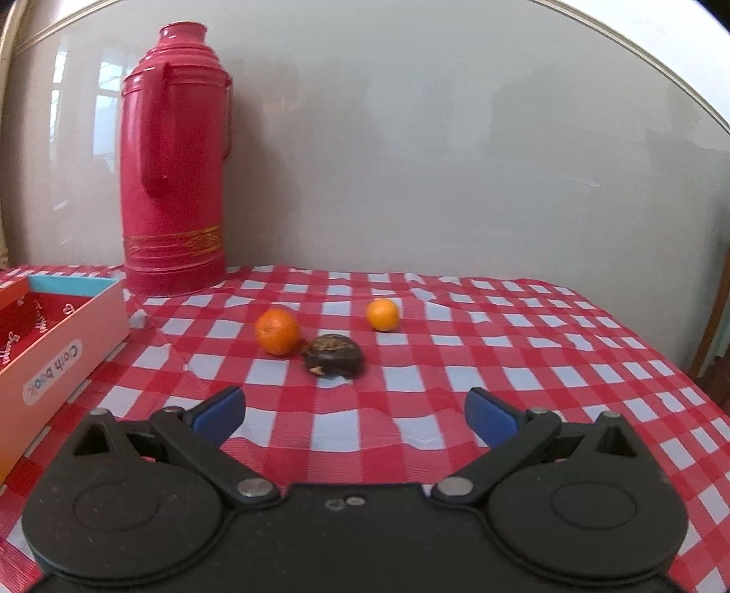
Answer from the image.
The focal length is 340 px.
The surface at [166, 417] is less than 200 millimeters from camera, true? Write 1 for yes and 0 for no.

1

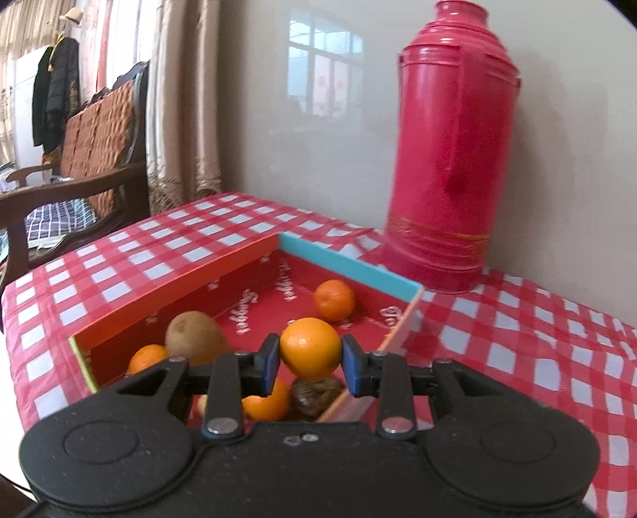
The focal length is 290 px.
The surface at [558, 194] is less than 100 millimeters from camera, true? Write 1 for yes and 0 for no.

0

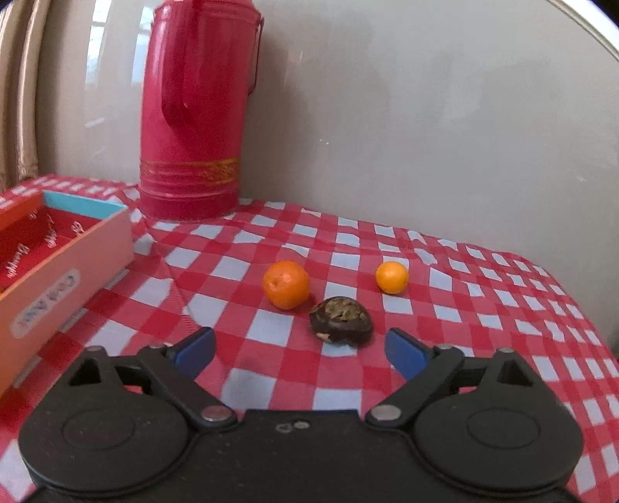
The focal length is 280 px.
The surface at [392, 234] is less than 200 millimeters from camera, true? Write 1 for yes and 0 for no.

0

